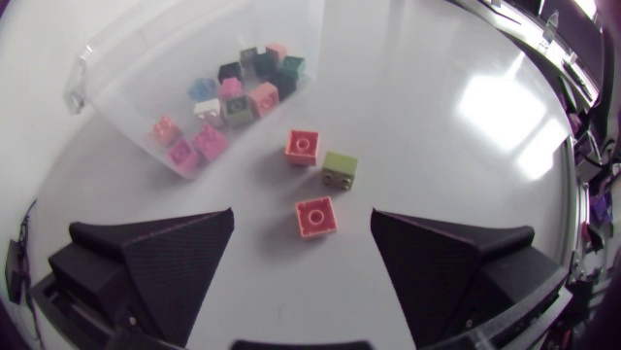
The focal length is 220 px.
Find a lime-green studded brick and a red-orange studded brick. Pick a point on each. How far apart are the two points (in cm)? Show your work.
Lime-green studded brick: pixel (339, 170), depth ≈ 19.7 cm
Red-orange studded brick: pixel (302, 146), depth ≈ 23.4 cm
Gap in the image plane ≈ 4.1 cm
Depth gap = 23.4 − 19.7 = 3.7 cm
Straight-line distance = √(gap in the image plane² + depth gap²) = √(4.1² + 3.7²) = 5.5 cm
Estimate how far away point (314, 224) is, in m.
0.185
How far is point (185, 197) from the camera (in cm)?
22.8
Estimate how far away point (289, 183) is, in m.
0.229
